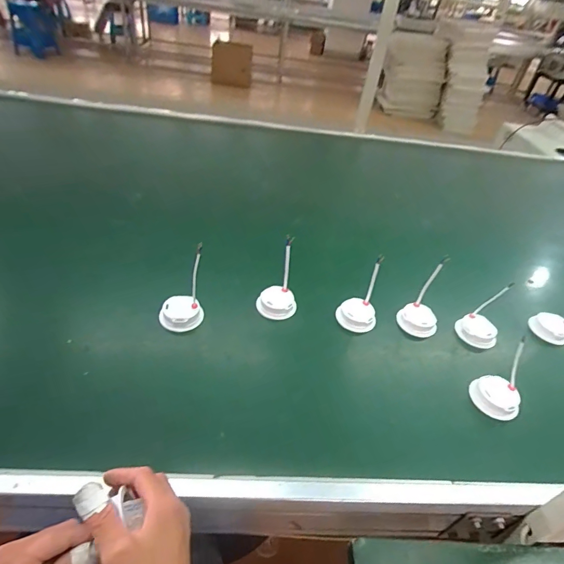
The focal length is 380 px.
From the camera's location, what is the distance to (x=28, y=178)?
1.527 m

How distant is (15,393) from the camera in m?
1.739

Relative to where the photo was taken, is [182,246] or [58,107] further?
[182,246]

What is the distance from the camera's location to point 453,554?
1.479 feet

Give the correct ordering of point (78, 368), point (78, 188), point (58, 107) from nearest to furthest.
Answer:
point (58, 107)
point (78, 188)
point (78, 368)

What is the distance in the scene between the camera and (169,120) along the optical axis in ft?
4.644

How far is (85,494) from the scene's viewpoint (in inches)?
12.72

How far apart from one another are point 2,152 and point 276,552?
66.49 inches

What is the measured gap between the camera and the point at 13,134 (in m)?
1.423

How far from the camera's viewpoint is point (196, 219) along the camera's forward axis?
1655 millimetres

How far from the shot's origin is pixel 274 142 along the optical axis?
4.931 ft

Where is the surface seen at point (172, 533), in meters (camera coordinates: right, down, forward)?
(-0.094, 0.216, 0.326)

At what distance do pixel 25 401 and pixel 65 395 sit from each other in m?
0.189

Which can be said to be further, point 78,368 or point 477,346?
point 78,368

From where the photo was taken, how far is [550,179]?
5.456 ft

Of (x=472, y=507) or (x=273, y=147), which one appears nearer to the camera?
(x=472, y=507)

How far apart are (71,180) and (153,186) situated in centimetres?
33.2

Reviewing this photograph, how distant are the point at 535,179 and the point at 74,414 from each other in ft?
7.685

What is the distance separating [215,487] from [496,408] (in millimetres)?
420

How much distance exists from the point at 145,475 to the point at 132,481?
0.015 meters

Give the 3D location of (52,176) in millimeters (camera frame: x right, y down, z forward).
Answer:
(-918, -421, 1517)

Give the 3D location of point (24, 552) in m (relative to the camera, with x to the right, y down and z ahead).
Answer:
(-0.208, 0.219, 0.306)

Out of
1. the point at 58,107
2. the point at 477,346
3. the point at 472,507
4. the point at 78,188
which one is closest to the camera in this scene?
the point at 472,507
